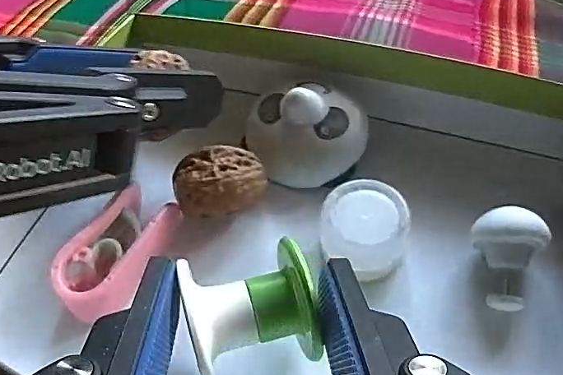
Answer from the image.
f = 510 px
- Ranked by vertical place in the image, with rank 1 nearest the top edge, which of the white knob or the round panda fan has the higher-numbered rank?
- The white knob.
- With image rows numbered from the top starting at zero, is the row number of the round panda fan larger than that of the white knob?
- No.
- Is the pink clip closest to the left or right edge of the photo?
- Left.
